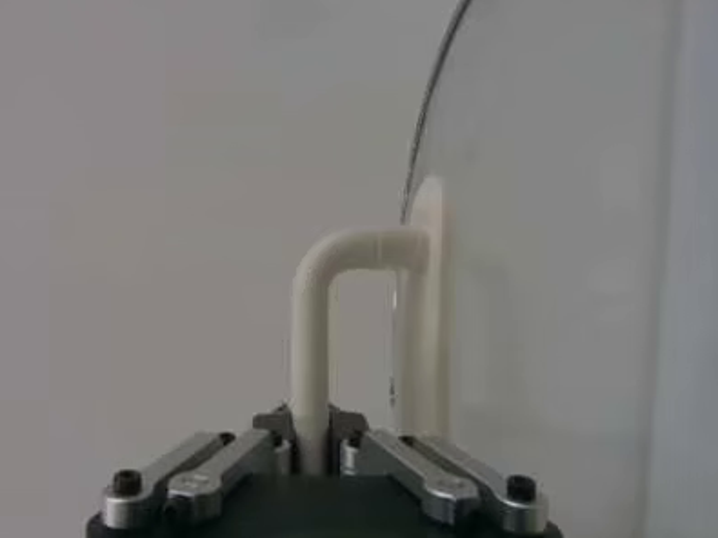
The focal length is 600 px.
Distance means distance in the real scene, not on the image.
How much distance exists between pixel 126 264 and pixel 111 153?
107 millimetres

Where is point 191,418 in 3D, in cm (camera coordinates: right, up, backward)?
(-15.6, -13.9, -54.0)

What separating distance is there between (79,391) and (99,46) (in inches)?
12.94

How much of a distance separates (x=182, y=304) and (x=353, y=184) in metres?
0.189

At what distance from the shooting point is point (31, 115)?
54.5 cm

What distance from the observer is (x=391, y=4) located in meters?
0.551

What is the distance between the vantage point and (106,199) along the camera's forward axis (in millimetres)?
539

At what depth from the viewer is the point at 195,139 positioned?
0.543 metres

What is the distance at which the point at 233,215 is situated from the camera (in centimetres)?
53.8

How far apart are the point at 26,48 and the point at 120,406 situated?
0.358 m

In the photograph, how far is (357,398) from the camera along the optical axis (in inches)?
22.31

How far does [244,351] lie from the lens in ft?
1.776

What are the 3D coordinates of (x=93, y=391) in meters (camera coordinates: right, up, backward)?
(-0.247, -0.114, -0.530)

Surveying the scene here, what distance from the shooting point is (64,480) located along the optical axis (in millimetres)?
532

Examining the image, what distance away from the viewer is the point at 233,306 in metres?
0.538

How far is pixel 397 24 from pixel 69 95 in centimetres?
31.4

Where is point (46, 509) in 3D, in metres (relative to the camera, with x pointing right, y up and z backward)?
(-0.297, -0.229, -0.532)

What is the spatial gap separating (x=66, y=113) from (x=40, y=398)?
273mm
